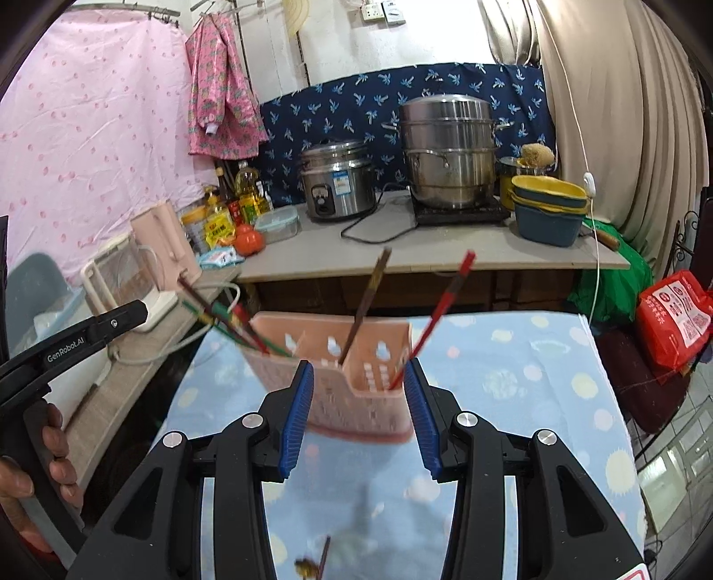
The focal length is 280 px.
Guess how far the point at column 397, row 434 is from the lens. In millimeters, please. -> Approximately 294mm.
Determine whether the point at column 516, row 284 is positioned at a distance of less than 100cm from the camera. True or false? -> True.
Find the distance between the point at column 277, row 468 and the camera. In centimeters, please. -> Approximately 6.2cm.
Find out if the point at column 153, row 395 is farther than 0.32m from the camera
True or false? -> True.
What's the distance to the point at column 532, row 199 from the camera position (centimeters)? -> Approximately 52.8cm.
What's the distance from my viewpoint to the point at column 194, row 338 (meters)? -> Approximately 0.442m.
